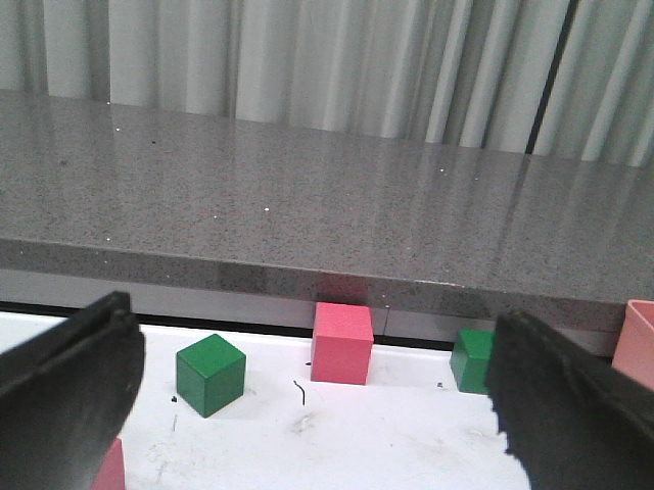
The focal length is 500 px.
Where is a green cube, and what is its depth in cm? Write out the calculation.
Position in the image: (209, 364)
Edges: (179, 393), (242, 353)
Size in pixels = √((242 − 179)² + (393 − 353)²) = 75 px
Real size ≈ 7.1 cm
Distance = focal length × real size ÷ size in pixels = 500 × 7.1 ÷ 75 = 47.3 cm
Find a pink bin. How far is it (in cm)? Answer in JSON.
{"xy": [635, 351], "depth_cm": 54.1}
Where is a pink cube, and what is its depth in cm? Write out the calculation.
Position in the image: (341, 346)
Edges: (339, 381), (346, 305)
Size in pixels = √((346 − 339)² + (381 − 305)²) = 76 px
Real size ≈ 8.0 cm
Distance = focal length × real size ÷ size in pixels = 500 × 8.0 ÷ 76 = 52.6 cm
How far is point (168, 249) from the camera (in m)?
0.556
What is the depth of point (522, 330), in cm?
9.1
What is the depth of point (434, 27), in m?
1.068
